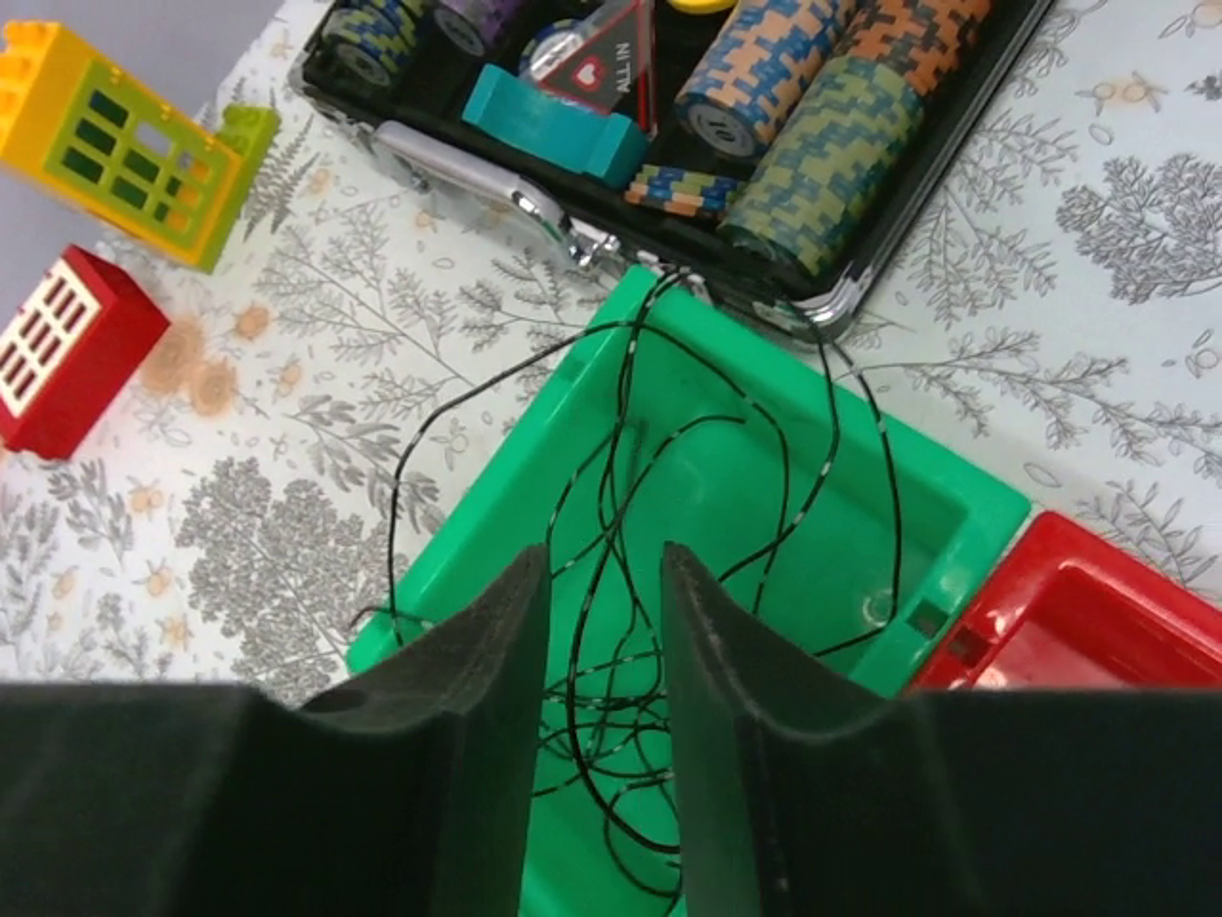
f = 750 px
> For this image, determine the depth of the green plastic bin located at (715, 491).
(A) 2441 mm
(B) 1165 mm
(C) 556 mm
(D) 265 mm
(D) 265 mm
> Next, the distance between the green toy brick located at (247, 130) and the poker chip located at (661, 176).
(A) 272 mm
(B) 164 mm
(A) 272 mm
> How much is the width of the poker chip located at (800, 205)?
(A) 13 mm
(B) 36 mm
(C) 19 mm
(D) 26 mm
(B) 36 mm
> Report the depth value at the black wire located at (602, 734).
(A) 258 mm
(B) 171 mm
(A) 258 mm
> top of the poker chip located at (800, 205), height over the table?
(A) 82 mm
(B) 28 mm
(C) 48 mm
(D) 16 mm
(C) 48 mm
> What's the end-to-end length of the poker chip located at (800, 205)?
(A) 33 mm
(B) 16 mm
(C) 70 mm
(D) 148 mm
(C) 70 mm
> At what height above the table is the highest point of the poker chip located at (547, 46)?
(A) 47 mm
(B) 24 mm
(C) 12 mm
(B) 24 mm
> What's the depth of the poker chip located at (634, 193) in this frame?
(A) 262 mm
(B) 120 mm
(A) 262 mm
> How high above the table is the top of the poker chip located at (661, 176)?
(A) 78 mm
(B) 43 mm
(B) 43 mm
